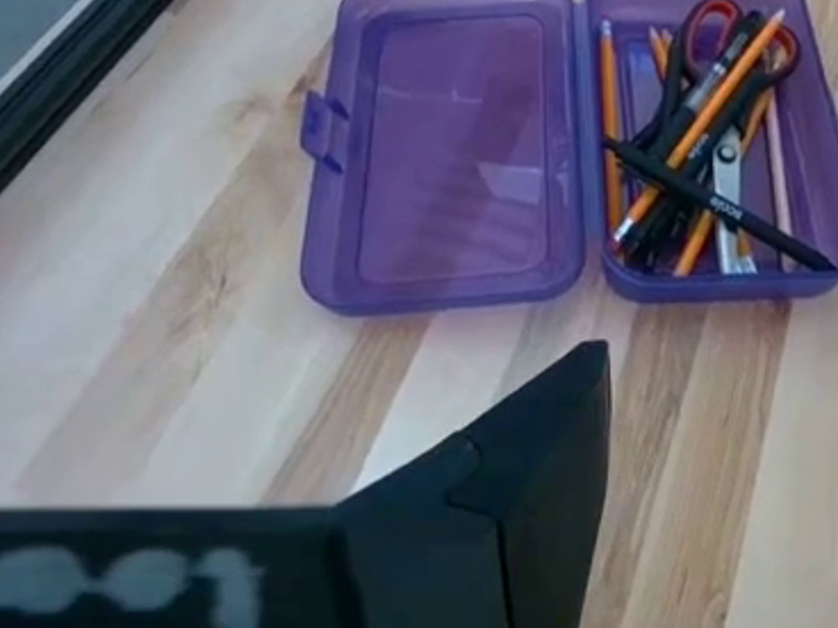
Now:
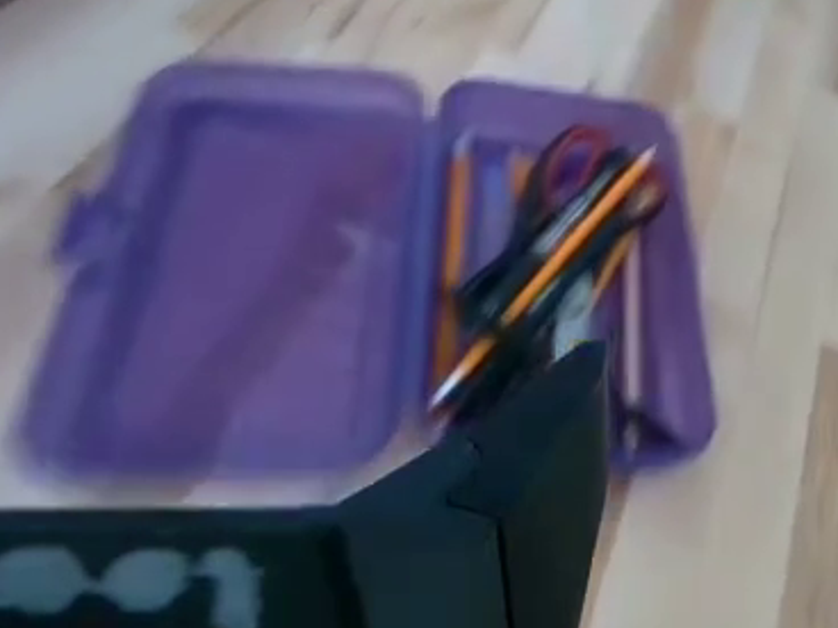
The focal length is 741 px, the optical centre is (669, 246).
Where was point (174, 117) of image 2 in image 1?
[367, 30]
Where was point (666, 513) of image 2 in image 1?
[826, 330]
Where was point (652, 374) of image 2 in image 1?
[801, 212]
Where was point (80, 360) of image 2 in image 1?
[334, 225]
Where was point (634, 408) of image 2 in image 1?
[786, 242]
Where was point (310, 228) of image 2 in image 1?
[490, 111]
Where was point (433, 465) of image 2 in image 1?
on the gripper
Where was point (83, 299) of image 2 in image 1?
[327, 181]
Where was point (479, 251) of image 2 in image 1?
[635, 116]
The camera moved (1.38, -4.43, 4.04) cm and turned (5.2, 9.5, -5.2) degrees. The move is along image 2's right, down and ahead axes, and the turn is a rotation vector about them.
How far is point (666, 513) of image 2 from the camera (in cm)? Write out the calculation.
In image 1: (826, 330)
Lens distortion: small
Without the rotation = (826, 330) rotated by (-5.2, -9.5, 5.2) degrees = (691, 405)
Shift in y = 405 - 513 = -108 px
Pixels from centre = 405 - 246 = 159 px
Depth = (focal length * move down - pixels from centre * move ahead) / shift = (741 * (-4.43) - 159 * 4.04) / (-108) = (-3282.63 - 642.36) / (-108) = -3924.99 / (-108) = 36.3 cm
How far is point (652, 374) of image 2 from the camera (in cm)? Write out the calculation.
In image 1: (801, 212)
Lens distortion: small
Without the rotation = (801, 212) rotated by (-5.2, -9.5, 5.2) degrees = (676, 286)
Shift in y = 286 - 374 = -88 px
Pixels from centre = 286 - 246 = 40 px
Depth = (focal length * move down - pixels from centre * move ahead) / shift = (741 * (-4.43) - 40 * 4.04) / (-88) = (-3282.63 - 161.6) / (-88) = -3444.23 / (-88) = 39.1 cm
